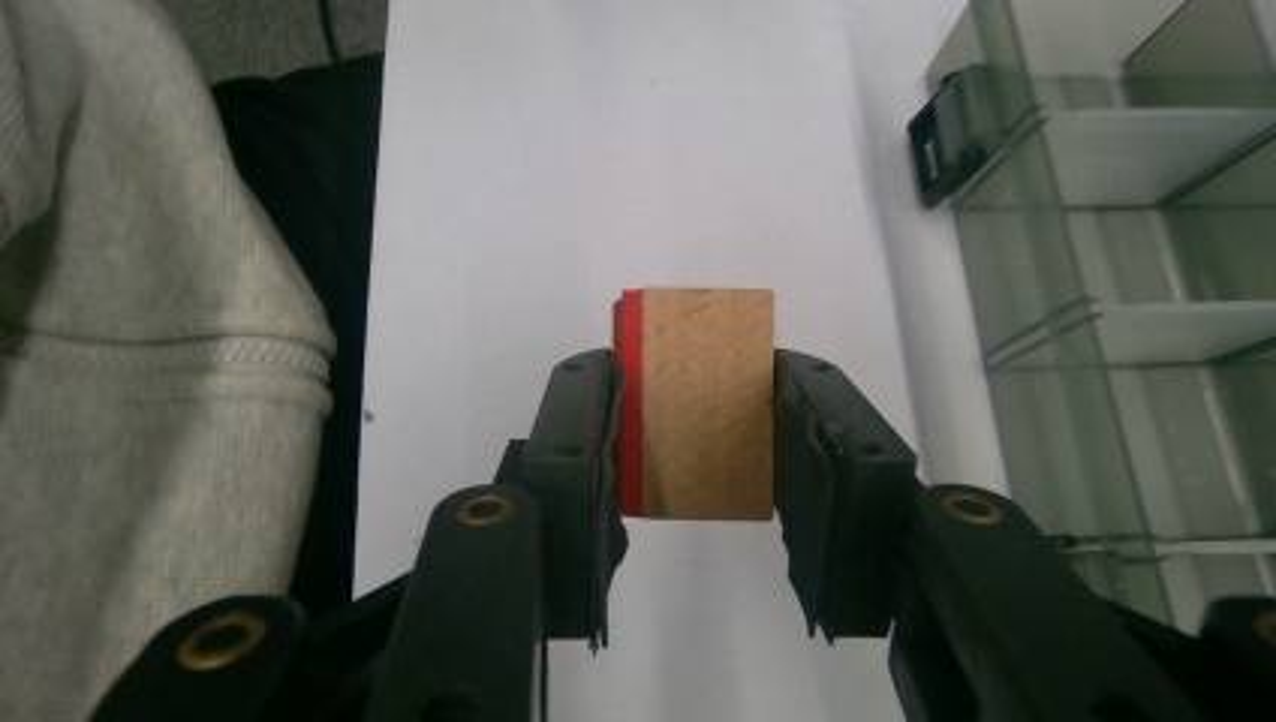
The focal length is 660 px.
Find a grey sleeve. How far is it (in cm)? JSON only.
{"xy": [136, 374], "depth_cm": 17.6}
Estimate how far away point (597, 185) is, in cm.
18.7
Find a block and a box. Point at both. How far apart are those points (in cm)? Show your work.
Block: at (699, 437), depth ≈ 8.5 cm
Box: at (1145, 227), depth ≈ 19.0 cm
Difference in the image plane ≈ 14.9 cm
Depth difference = 19.0 - 8.5 = 10.5 cm
Straight-line distance = sqrt(difference in the image plane^2 + depth difference^2) = sqrt(14.9^2 + 10.5^2) = 18.2 cm
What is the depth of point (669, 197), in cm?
18.7
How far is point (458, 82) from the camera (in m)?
0.195
